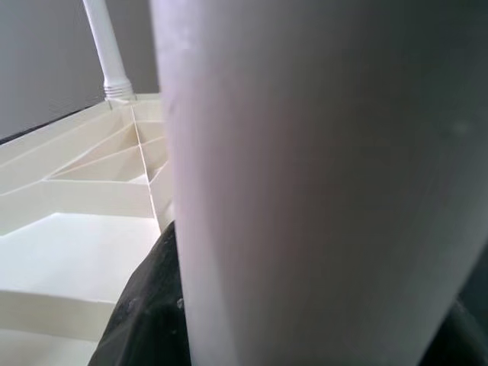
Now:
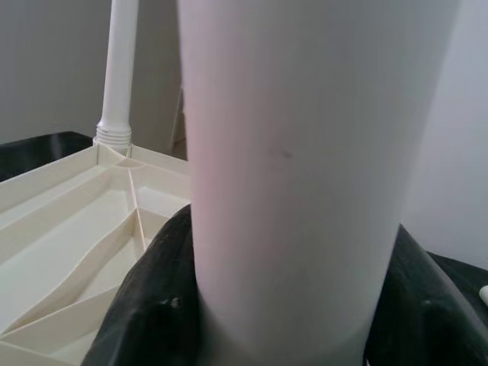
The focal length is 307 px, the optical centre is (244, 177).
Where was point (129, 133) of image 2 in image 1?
[129, 84]
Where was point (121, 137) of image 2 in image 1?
[124, 89]
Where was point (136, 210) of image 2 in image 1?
[134, 123]
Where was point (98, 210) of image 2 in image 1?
[111, 132]
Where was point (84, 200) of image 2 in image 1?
[101, 129]
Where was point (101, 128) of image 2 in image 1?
[106, 86]
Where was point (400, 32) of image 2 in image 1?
out of view
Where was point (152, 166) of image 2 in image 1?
[149, 101]
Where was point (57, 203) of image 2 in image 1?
[83, 132]
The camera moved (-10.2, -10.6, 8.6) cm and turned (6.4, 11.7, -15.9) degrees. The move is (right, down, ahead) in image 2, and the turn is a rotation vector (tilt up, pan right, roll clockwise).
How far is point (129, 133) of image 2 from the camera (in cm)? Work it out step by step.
Match in image 1: (129, 84)
Lens distortion: small
With the camera's turn undone = (129, 84) rotated by (-6.4, -11.7, 15.9) degrees = (85, 75)
Disparity in y = 75 - 133 = -58 px
Pixels from centre = 75 - 177 = -102 px
Depth = (focal length × move down - pixels from centre × move ahead) / disparity = (307 × (-10.6) - (-102) × 8.6) / (-58) = (-3254.2 - (-877.2)) / (-58) = -2377 / (-58) = 41.0 cm
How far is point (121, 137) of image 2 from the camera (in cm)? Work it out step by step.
Match in image 1: (124, 89)
Lens distortion: small
With the camera's turn undone = (124, 89) rotated by (-6.4, -11.7, 15.9) degrees = (78, 78)
Disparity in y = 78 - 137 = -59 px
Pixels from centre = 78 - 177 = -99 px
Depth = (focal length × move down - pixels from centre × move ahead) / disparity = (307 × (-10.6) - (-99) × 8.6) / (-59) = (-3254.2 - (-851.4)) / (-59) = -2402.8 / (-59) = 40.7 cm
